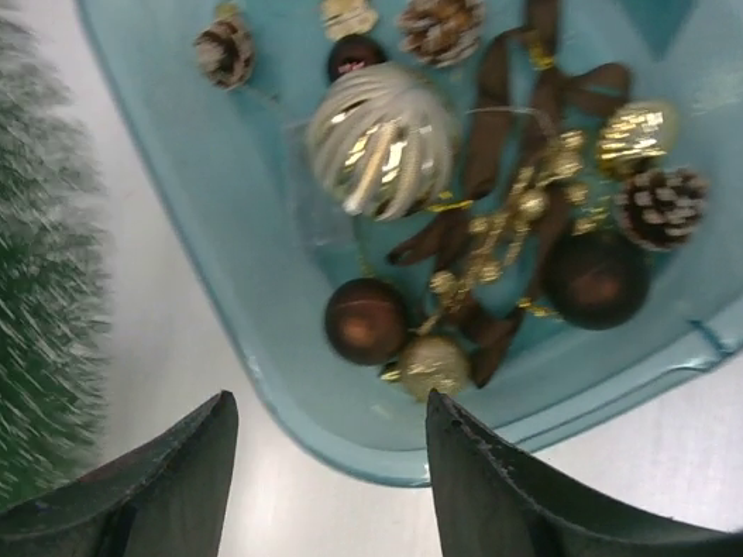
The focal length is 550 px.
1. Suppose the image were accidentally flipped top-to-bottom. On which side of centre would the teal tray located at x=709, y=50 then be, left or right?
Right
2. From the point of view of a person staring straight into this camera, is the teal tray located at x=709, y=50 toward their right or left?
Left
